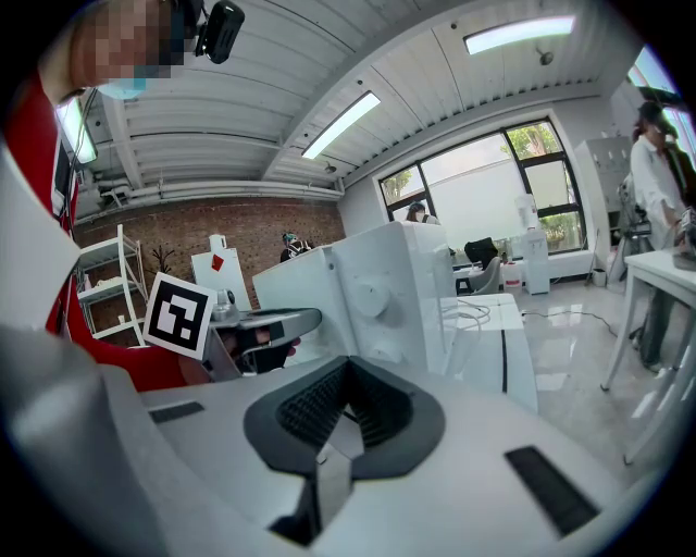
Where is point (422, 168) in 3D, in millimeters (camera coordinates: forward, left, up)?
(2605, -1349, 2019)

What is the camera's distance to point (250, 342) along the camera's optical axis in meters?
0.15

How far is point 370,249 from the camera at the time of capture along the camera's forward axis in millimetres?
167

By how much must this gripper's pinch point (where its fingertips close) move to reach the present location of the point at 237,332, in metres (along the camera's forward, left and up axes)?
(0.034, 0.105, -0.003)

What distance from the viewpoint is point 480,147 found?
1.86 meters

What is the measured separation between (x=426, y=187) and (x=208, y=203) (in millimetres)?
3655

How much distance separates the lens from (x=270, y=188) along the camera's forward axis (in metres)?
2.36

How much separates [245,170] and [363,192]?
7.487 ft

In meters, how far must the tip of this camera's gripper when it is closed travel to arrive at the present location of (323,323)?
0.12

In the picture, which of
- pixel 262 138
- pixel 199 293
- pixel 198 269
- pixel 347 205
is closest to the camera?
pixel 199 293

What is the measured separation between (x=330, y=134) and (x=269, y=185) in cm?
128.6

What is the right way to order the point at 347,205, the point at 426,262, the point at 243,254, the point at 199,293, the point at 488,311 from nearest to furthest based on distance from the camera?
the point at 199,293
the point at 426,262
the point at 488,311
the point at 243,254
the point at 347,205

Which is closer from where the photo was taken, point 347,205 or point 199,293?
point 199,293

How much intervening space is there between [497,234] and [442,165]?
59.76 inches

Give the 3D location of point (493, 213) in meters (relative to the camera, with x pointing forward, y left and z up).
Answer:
(2.076, -2.315, 1.013)

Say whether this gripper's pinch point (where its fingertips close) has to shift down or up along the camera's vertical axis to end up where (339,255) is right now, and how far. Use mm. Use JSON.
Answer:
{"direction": "up", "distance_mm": 78}

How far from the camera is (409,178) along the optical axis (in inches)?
110.83

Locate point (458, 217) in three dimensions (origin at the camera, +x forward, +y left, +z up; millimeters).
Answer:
(2463, -1873, 1026)

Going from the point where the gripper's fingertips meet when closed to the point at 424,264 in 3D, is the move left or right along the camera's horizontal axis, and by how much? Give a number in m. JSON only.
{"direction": "right", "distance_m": 0.091}

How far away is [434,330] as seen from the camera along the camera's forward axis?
0.594ft

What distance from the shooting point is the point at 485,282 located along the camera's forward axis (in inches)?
40.88

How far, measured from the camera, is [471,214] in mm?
2312

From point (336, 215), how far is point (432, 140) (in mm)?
2475

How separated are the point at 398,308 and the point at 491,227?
3136 millimetres

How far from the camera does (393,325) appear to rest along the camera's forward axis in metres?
0.17

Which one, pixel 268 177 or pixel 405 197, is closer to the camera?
pixel 268 177
